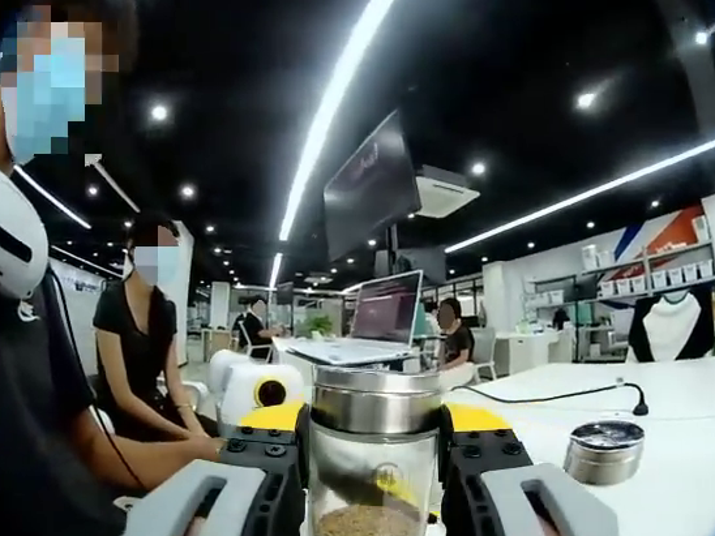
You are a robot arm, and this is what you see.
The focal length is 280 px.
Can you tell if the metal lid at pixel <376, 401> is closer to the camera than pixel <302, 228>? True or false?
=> True.
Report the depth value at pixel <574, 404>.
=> About 40.5 cm.
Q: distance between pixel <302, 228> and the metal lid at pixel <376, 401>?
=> About 532.2 cm.
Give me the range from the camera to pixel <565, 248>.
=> About 434.6 cm.
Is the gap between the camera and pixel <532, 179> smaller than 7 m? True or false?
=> True.
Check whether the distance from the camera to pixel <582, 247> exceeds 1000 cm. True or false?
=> False.
